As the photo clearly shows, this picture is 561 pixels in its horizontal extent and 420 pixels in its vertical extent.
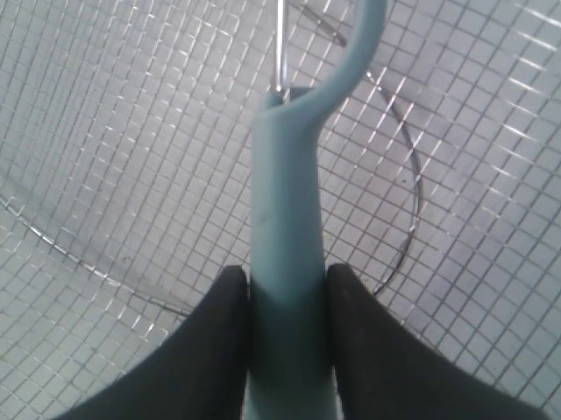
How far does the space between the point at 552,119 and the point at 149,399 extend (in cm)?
20.5

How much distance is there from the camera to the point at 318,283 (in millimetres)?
101

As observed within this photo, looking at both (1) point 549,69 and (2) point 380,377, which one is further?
(1) point 549,69

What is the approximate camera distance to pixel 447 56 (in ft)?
0.677

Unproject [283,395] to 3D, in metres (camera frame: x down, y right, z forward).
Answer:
(0.040, 0.001, 0.085)

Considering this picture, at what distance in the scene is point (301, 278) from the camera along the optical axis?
9.9 cm

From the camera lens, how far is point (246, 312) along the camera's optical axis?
0.095 meters

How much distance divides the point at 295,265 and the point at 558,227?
15.9cm

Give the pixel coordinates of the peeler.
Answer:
(289, 263)

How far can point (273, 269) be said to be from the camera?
0.329ft

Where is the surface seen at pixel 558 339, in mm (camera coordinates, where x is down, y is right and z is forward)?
(69, 130, 202)

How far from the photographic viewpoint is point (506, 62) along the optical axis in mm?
200

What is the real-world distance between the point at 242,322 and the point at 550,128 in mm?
178

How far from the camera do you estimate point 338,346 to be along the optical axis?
0.078 meters

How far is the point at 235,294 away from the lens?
96 millimetres

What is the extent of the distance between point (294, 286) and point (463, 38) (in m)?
0.162
